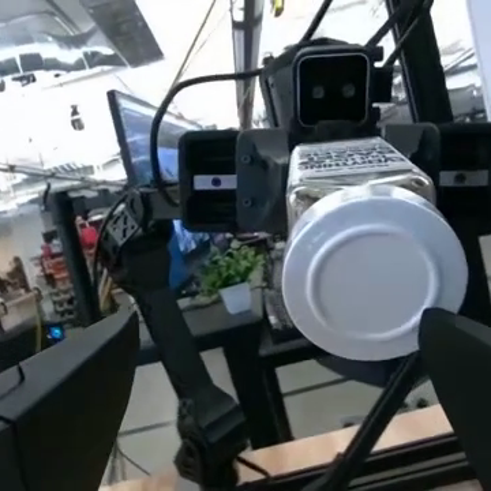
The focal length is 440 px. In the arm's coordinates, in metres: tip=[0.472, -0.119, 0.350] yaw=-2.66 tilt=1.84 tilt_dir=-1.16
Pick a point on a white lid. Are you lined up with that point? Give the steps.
White lid: at (374, 278)
Where the gripper would land if lowered straight down: (282, 326)
Offset right in the image ≈ 0.024 m
Offset up in the image ≈ -0.004 m
Image right, in the arm's axes = (cos(yaw), sin(yaw)) = (cos(-2.66), sin(-2.66)) = (-0.886, -0.463)
Image up, in the arm's axes = (-sin(yaw), cos(yaw)) = (0.463, -0.886)
Move = offset right * image right + offset up * image up = 0.024 * (-0.886, -0.463) + (-0.004) * (0.463, -0.886) = (-0.023, -0.008) m
Target = tip + move = (0.472, -0.119) + (-0.023, -0.008) = (0.449, -0.127) m
Length of the move = sqrt((-0.023)^2 + (-0.008)^2) = 0.024 m
Lined up (within 0.02 m)? 0.024 >= 0.02, so no
